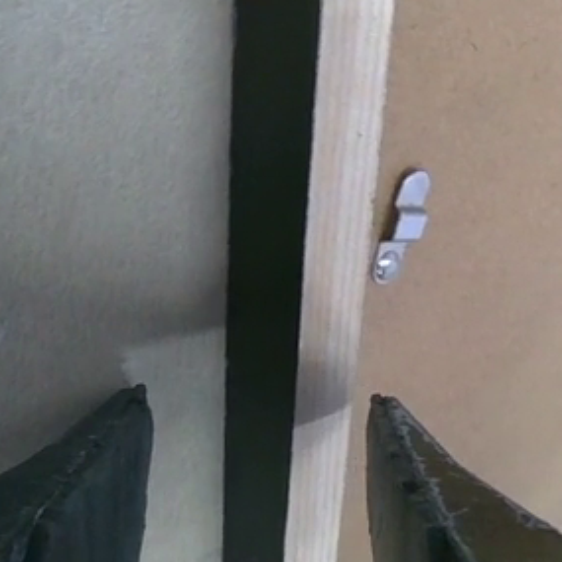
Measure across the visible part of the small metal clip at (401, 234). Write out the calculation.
Physical size ≈ 2.3 cm
Endpoints: (385, 283), (424, 169)
Size in the image = √((424 − 385)² + (283 − 169)²) = 120 px
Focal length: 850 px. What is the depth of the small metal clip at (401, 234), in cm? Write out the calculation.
Distance = focal length × physical size / size in the image = 850 × 2.3 / 120 = 16.3 cm
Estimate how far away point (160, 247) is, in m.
0.138
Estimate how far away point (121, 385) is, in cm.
14.5
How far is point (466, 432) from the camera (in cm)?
21.5
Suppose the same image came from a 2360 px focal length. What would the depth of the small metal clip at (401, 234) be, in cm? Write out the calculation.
Distance = focal length × physical size / size in the image = 2360 × 2.3 / 120 = 45.2 cm
